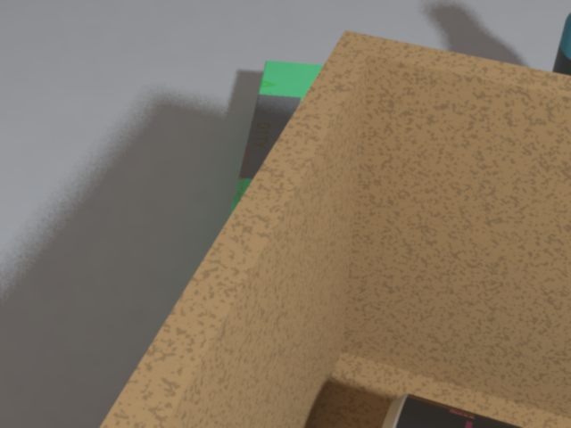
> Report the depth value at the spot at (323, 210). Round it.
32 cm.
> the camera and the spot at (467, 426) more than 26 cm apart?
yes
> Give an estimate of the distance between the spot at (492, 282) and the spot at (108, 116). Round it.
They're about 30 cm apart.
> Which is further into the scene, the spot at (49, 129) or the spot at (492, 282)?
The spot at (49, 129).
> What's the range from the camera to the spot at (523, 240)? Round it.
Roughly 36 cm from the viewpoint.
